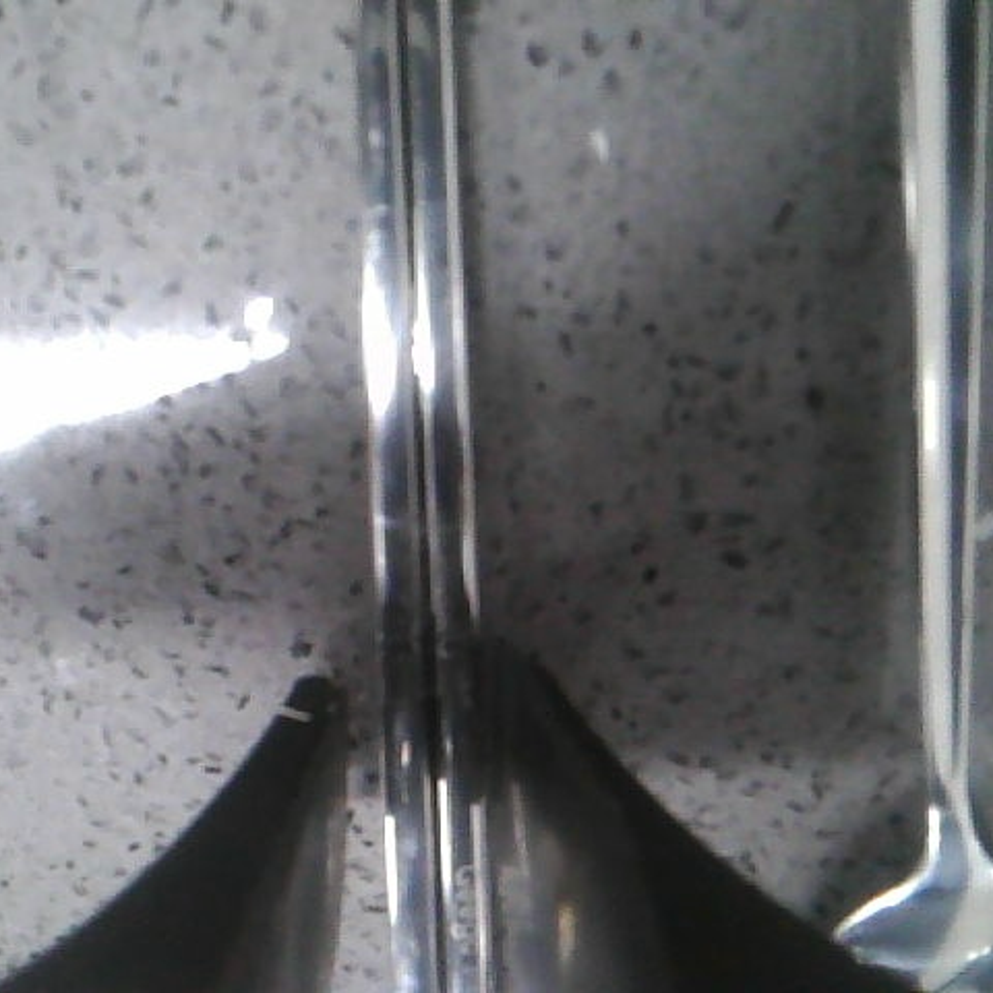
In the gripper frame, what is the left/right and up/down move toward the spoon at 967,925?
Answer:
0.070 metres right; 0.032 metres down
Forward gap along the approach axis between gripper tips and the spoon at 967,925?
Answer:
around 0.008 metres
